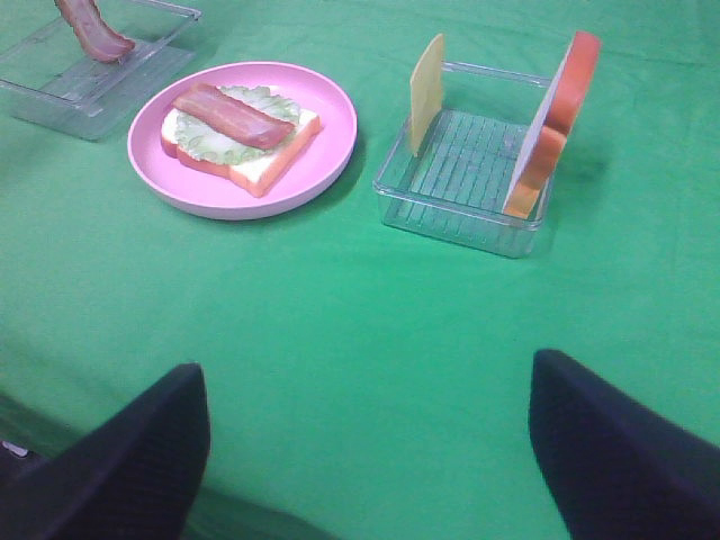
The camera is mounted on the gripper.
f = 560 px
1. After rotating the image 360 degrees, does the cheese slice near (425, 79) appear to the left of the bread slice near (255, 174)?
No
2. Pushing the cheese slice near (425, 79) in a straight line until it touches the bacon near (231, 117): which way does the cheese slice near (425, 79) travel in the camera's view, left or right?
Left
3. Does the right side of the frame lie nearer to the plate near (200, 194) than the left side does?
No
